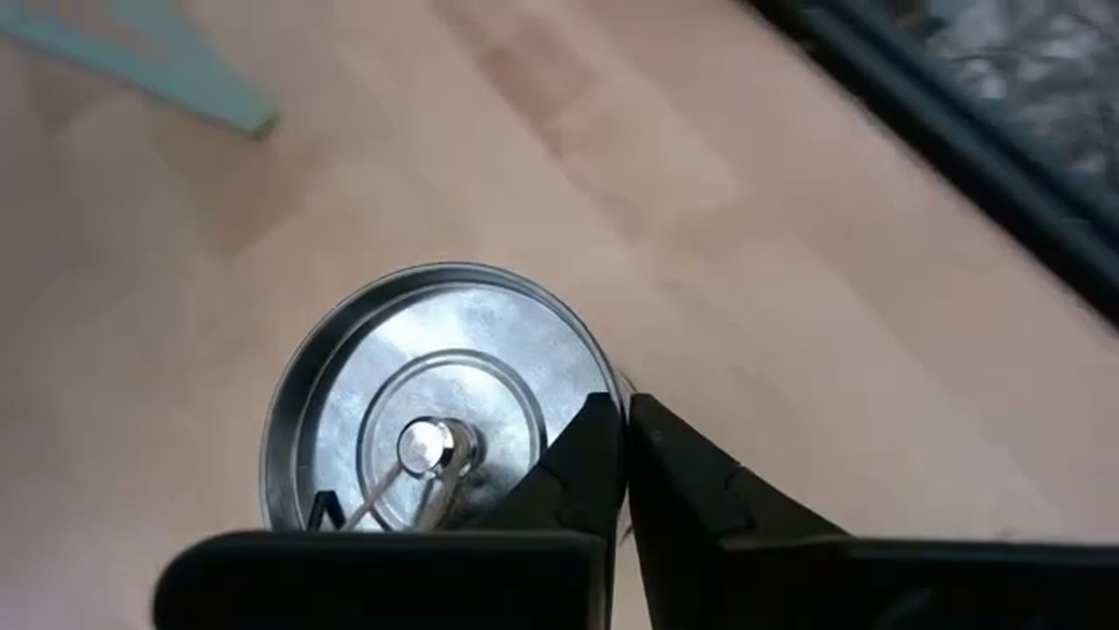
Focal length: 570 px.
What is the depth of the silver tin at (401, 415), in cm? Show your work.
Physical span ≈ 7.8 cm
Endpoints: (264, 516), (559, 300)
Apparent span = √((559 - 264)² + (516 - 300)²) = 366 px
Distance = focal length · physical span / apparent span = 570 · 7.8 / 366 = 12.1 cm
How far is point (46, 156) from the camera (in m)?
0.265
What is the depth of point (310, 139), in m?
0.234
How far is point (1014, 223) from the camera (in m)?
0.211
